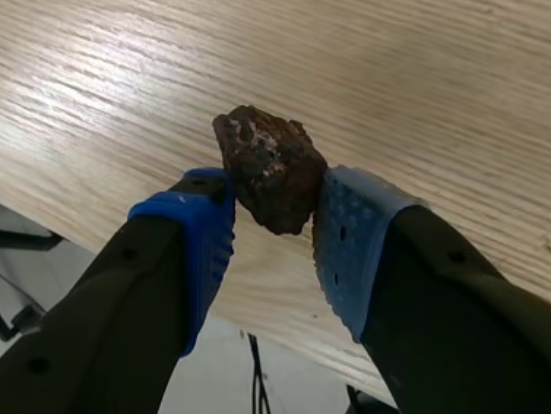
From the lens, point (203, 63) is about 133 millimetres away.
From the viewpoint of this photo, point (234, 180) is 134 millimetres away.
The z-distance from the camera to point (526, 161) is 115 millimetres.
Point (82, 110) is at a depth of 154 millimetres.
The estimated depth of point (507, 89) from the camera is 111 millimetres.
Point (477, 288) sits 93 millimetres from the camera.
